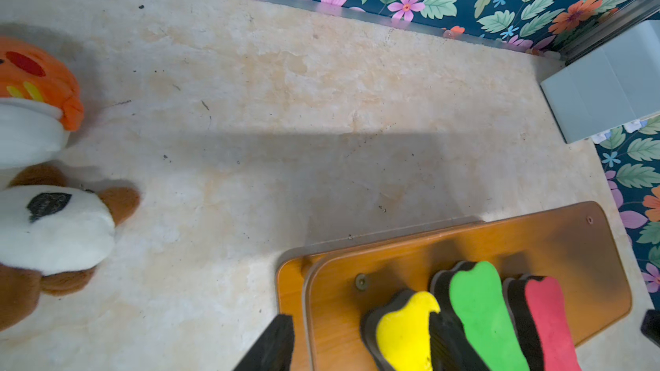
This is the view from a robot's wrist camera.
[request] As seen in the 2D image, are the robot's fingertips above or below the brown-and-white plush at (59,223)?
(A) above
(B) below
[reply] B
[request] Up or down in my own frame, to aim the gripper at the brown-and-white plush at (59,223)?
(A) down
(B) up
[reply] A
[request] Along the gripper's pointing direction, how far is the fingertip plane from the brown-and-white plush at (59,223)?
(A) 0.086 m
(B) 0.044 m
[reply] A
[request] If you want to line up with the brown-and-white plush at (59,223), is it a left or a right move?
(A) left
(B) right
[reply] A
